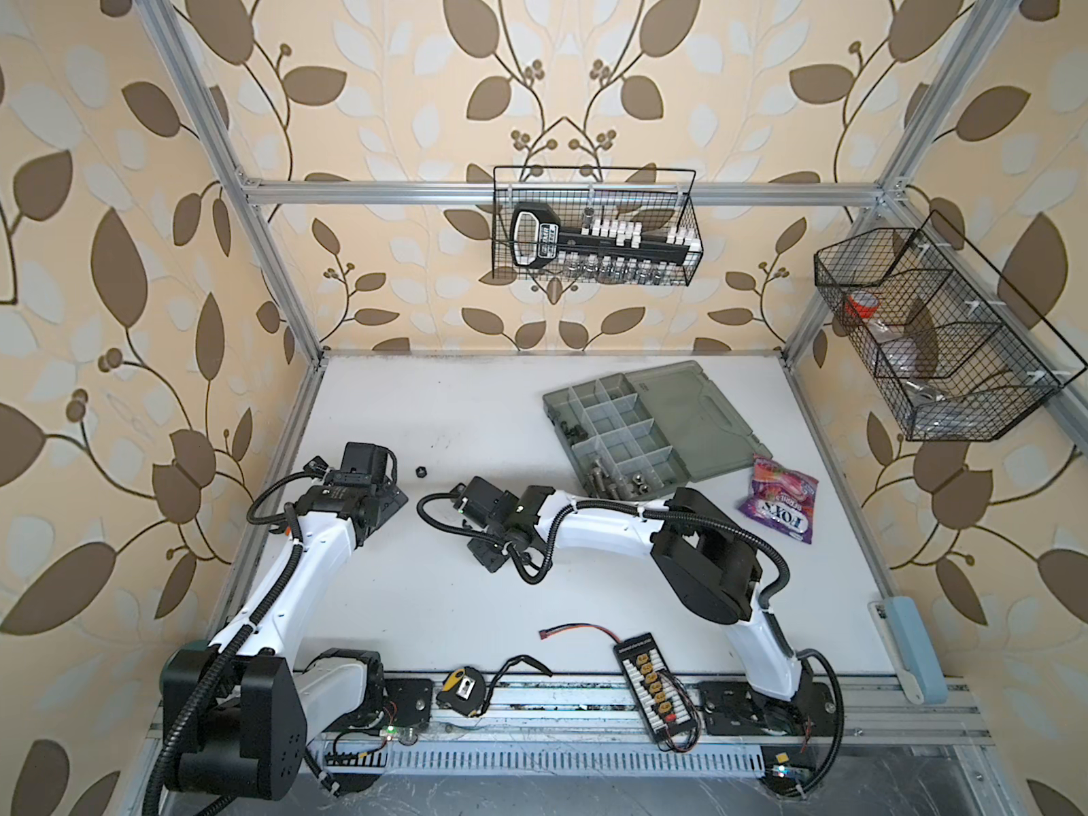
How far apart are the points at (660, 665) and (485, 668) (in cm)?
27.5
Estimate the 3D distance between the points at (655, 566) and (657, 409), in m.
0.646
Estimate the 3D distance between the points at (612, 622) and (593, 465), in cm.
30.1
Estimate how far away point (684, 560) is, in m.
0.509
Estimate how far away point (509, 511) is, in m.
0.699
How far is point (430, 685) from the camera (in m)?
0.777
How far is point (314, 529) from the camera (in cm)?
55.0
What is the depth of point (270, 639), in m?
0.433
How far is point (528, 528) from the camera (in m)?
0.653
